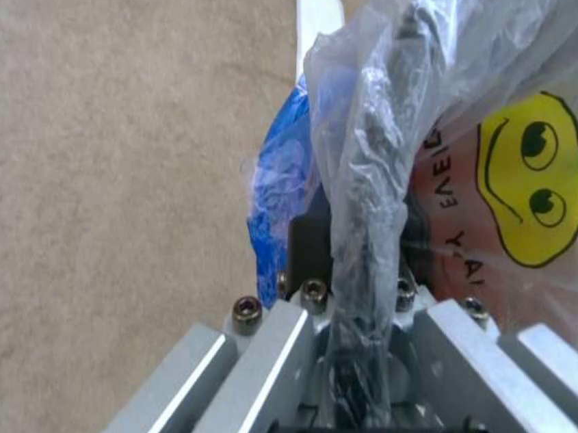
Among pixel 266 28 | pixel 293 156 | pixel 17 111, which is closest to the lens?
pixel 293 156

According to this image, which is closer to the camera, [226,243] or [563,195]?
[563,195]

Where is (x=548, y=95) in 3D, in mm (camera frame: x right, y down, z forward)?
(130, -46, 160)

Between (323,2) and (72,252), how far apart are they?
0.460 m

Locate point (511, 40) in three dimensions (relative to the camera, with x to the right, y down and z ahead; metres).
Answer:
(0.076, -0.045, 0.110)

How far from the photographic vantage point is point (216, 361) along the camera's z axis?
0.079 meters

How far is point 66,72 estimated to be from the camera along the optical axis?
1.444ft

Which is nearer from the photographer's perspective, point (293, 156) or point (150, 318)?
point (293, 156)

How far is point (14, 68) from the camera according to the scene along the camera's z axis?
42.8 centimetres

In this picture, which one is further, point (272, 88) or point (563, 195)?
point (272, 88)

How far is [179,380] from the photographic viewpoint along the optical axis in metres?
0.072

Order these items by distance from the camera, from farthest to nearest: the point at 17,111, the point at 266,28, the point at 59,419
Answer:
the point at 266,28 > the point at 17,111 > the point at 59,419

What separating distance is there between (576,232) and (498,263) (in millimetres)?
41

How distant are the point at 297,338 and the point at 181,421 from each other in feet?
0.094

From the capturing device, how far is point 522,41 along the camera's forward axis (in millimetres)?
112

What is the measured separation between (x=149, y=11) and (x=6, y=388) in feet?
1.275

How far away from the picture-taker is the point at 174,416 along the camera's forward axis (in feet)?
0.220

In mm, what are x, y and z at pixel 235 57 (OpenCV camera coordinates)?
(-80, -180, 502)

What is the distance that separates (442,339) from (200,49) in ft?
1.608

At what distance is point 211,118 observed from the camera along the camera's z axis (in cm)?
47.2

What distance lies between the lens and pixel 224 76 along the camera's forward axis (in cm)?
49.1

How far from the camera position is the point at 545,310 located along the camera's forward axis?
191mm

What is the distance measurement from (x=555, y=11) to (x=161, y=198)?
1.350 ft
